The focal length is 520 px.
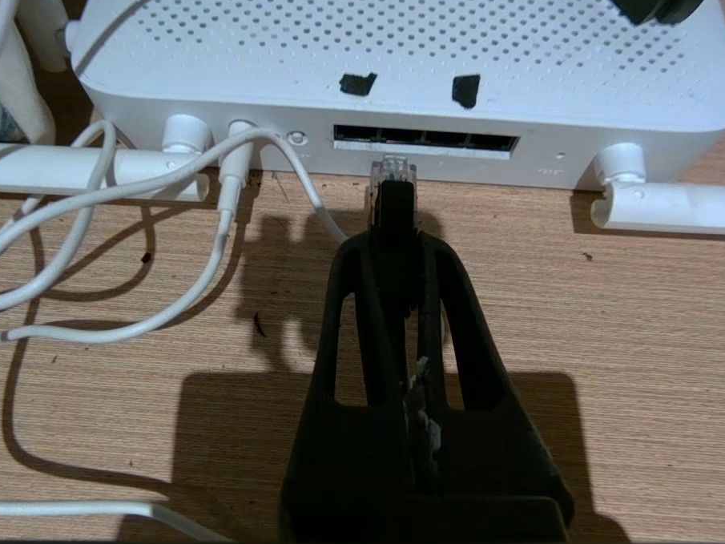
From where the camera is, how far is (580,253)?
0.540 feet

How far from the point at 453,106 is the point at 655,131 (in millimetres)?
56

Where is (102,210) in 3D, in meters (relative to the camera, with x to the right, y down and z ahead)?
(-0.085, -0.020, 0.165)

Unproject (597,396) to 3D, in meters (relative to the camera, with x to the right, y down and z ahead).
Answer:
(0.065, 0.035, 0.146)

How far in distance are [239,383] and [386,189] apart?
69 millimetres

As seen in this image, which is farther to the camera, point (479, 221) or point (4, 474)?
point (479, 221)

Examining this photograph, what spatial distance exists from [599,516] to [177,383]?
118mm

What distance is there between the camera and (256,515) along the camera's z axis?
0.428ft

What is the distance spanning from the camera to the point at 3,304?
0.331 feet

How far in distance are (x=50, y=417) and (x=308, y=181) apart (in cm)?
9.9

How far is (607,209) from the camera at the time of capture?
0.148 m

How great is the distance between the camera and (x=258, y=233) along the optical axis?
163mm

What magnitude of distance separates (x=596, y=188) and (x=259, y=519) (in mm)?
143

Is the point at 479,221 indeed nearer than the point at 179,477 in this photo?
No

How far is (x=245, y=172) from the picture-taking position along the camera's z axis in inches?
5.79

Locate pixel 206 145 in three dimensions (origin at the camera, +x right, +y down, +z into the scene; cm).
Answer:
(-4.7, -3.8, 15.3)

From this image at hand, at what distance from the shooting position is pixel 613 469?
137mm

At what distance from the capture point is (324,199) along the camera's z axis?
170 millimetres

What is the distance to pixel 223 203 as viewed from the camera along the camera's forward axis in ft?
0.462

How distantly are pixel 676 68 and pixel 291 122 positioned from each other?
0.368 ft
